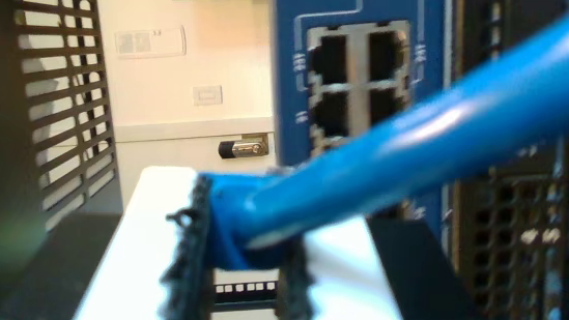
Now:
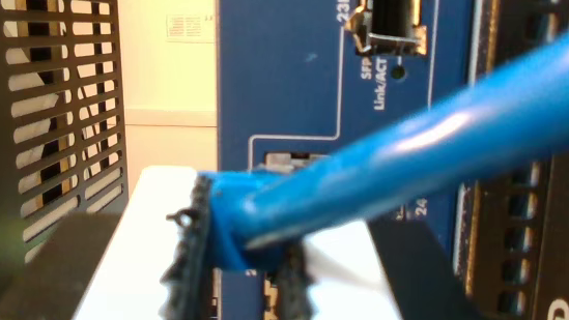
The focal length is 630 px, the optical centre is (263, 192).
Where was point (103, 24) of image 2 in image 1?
[86, 19]
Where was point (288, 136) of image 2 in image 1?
[323, 13]
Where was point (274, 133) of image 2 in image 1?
[313, 12]
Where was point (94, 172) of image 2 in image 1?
[92, 155]
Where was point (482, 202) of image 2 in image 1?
[465, 38]
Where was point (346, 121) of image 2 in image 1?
out of view
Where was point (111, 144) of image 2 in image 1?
[103, 130]
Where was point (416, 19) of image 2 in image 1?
out of view
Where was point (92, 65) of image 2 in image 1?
[82, 56]
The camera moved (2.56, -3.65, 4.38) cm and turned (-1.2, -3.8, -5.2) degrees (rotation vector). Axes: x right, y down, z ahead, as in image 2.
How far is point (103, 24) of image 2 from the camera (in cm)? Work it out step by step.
Same point in image 1: (86, 19)
Lens distortion: small
Without the rotation = (86, 19) rotated by (1.2, 3.8, 5.2) degrees = (146, -6)
Disparity in x = 146 − 103 = 43 px
Pixels from centre = 146 − 263 = -117 px
Depth = (focal length × move right − pixels from centre × move ahead) / disparity = (630 × 2.56 − (-117) × 4.38) / 43 = (1612.8 − (-512.46)) / 43 = 2125.26 / 43 = 49.4 cm
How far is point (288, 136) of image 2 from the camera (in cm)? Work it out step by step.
Same point in image 1: (323, 13)
Lens distortion: small
Without the rotation = (323, 13) rotated by (1.2, 3.8, 5.2) degrees = (383, 5)
Disparity in y = 5 − 136 = -131 px
Pixels from centre = 5 − 192 = -187 px
Depth = (focal length × move down − pixels from centre × move ahead) / disparity = (630 × (-3.65) − (-187) × 4.38) / (-131) = (-2299.5 − (-819.06)) / (-131) = -1480.44 / (-131) = 11.3 cm
